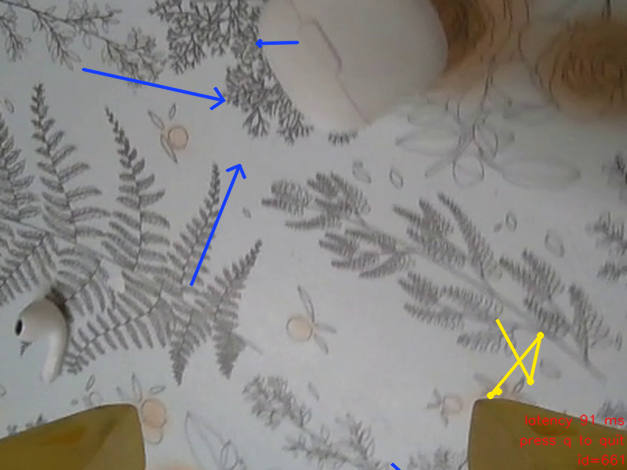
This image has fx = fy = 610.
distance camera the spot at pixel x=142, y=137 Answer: 0.200 m.
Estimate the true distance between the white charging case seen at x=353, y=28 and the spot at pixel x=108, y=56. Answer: 0.090 m.
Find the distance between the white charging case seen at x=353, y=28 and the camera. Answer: 0.154 m.
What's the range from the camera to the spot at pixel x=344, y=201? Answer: 0.186 m.
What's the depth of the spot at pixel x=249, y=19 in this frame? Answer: 0.182 m.
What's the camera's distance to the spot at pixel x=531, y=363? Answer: 0.181 m.
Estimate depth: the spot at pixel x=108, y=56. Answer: 0.197 m.
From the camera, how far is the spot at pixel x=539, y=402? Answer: 0.182 m.
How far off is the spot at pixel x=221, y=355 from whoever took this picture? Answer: 0.209 m.
